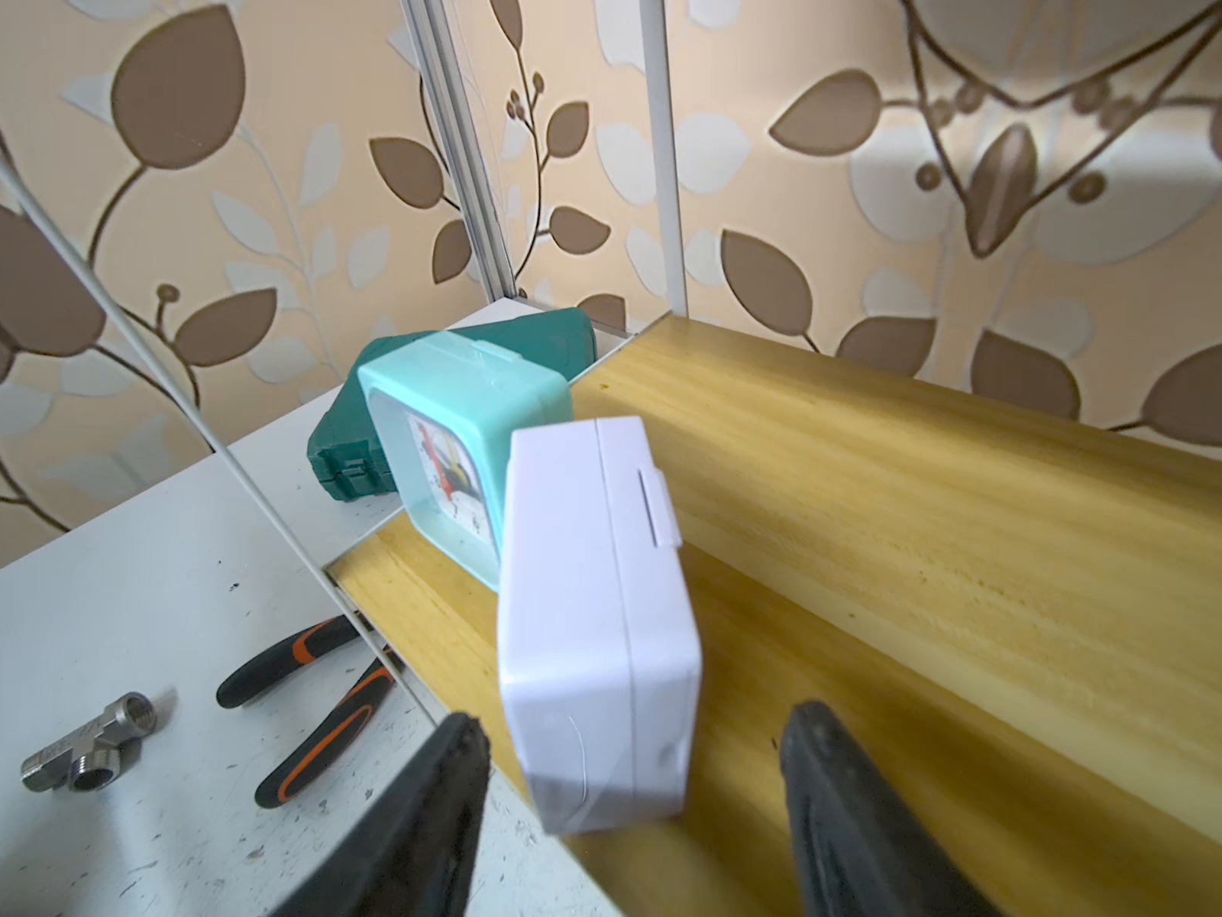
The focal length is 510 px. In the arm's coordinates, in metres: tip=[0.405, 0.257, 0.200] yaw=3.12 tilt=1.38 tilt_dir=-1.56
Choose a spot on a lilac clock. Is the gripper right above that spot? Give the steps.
Lilac clock: pixel (600, 620)
Going straight down, the gripper lands at: (629, 741)
Error right in the picture ≈ -0.001 m
Error up in the picture ≈ 0.006 m
Picture right, in the arm's axes = (cos(yaw), sin(yaw)) = (cos(3.12), sin(3.12)) = (-1.000, 0.022)
Picture up, in the arm's axes = (-sin(yaw), cos(yaw)) = (-0.022, -1.000)
Move = error right * picture right + error up * picture up = -0.001 * (-1.000, 0.022) + 0.006 * (-0.022, -1.000) = (0.001, -0.006) m
New position = tip + move = (0.405, 0.257) + (0.001, -0.006) = (0.406, 0.251) m
Distance to move = sqrt(0.001^2 + (-0.006)^2) = 0.006 m
Lined up (within 0.02 m)? 0.006 < 0.02, so yes
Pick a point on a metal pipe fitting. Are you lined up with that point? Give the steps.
Metal pipe fitting: pixel (92, 743)
Going straight down, the gripper lands at: (629, 741)
Error right in the picture ≈ -0.332 m
Error up in the picture ≈ 0.088 m
Picture right, in the arm's axes = (cos(yaw), sin(yaw)) = (cos(3.12), sin(3.12)) = (-1.000, 0.022)
Picture up, in the arm's axes = (-sin(yaw), cos(yaw)) = (-0.022, -1.000)
Move = error right * picture right + error up * picture up = -0.332 * (-1.000, 0.022) + 0.088 * (-0.022, -1.000) = (0.330, -0.095) m
New position = tip + move = (0.405, 0.257) + (0.330, -0.095) = (0.735, 0.162) m
Distance to move = sqrt(0.330^2 + (-0.095)^2) = 0.343 m
Lined up (within 0.02 m)? 0.343 >= 0.02, so no
